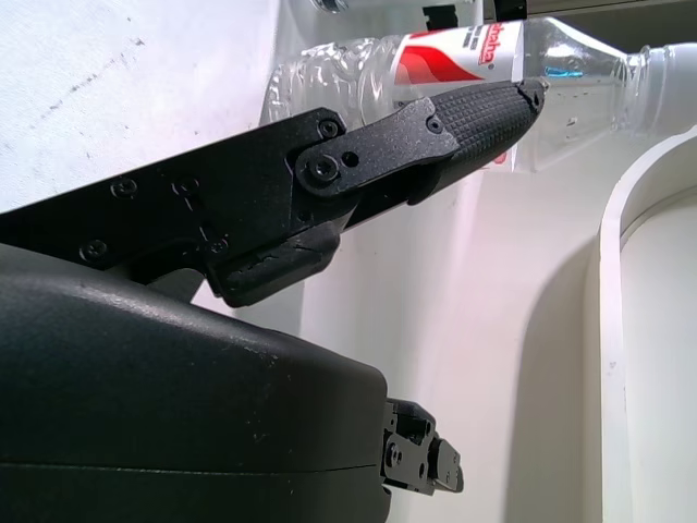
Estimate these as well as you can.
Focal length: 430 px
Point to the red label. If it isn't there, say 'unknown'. <456, 51>
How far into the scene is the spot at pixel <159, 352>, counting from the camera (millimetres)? 54 mm or so.
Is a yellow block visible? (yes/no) no
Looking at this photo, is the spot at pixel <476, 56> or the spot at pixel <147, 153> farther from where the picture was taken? It would be the spot at pixel <476, 56>.
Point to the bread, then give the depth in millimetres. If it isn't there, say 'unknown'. unknown
